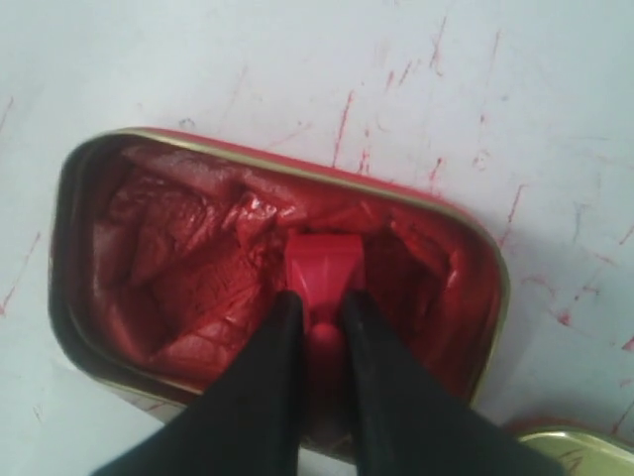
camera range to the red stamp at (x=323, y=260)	0.118 meters.
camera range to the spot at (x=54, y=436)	0.196 meters.
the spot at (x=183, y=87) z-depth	0.162 meters.
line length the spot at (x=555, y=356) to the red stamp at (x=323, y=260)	0.087 meters.
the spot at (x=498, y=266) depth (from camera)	0.139 meters.
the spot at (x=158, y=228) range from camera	0.157 meters.
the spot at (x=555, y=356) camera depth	0.154 meters.
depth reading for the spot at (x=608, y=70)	0.138 meters.
